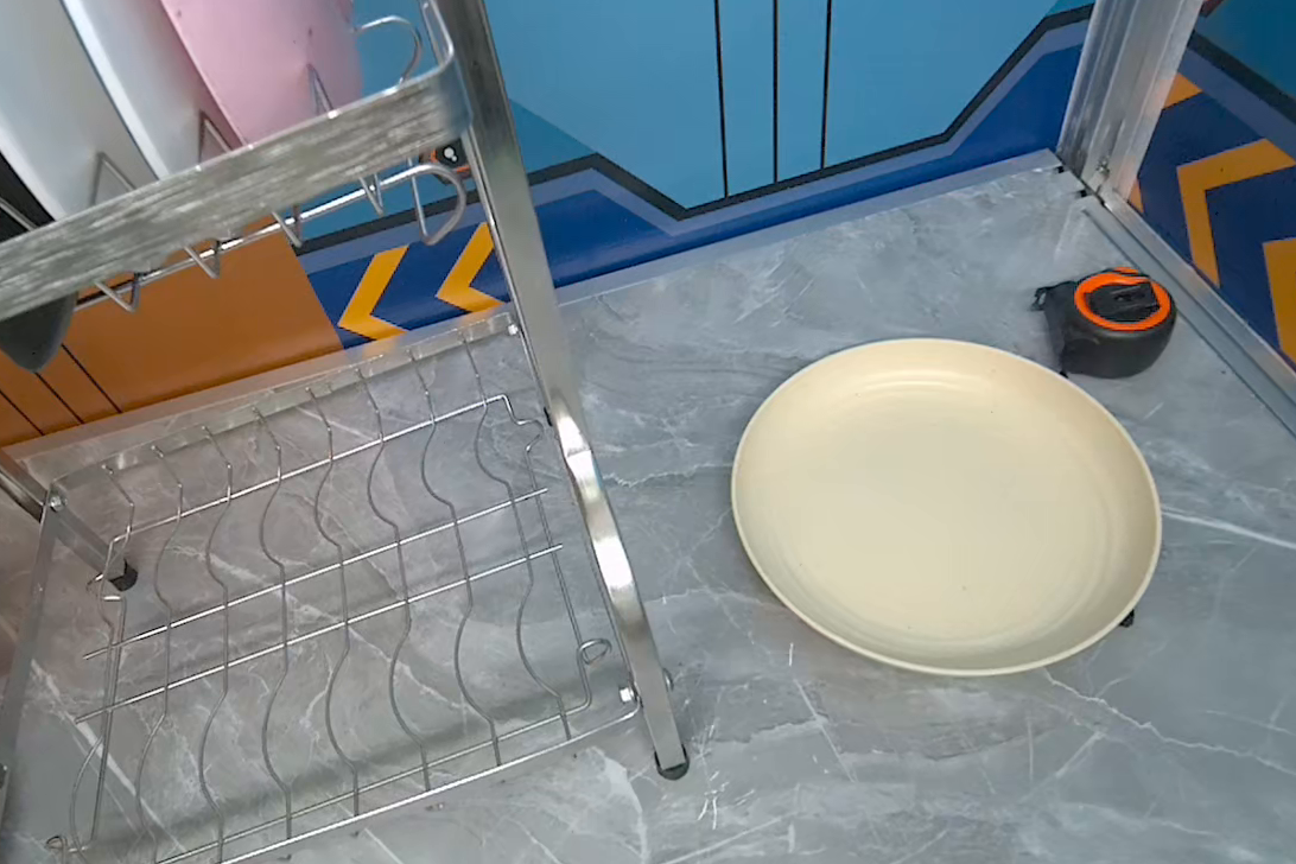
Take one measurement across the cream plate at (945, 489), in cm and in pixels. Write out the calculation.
Physical size ~ 18.5 cm
Opposite edges: (946, 341), (946, 673)
Apparent size = 673 - 341 = 332 px
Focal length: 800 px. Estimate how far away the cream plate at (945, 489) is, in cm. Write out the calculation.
Depth = focal length * physical size / apparent size = 800 * 18.5 / 332 = 44.6 cm
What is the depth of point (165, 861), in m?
0.413
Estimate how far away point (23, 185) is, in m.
0.175
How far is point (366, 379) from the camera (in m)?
0.601
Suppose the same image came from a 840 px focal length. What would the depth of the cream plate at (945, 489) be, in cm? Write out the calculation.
Depth = focal length * physical size / apparent size = 840 * 18.5 / 332 = 46.8 cm
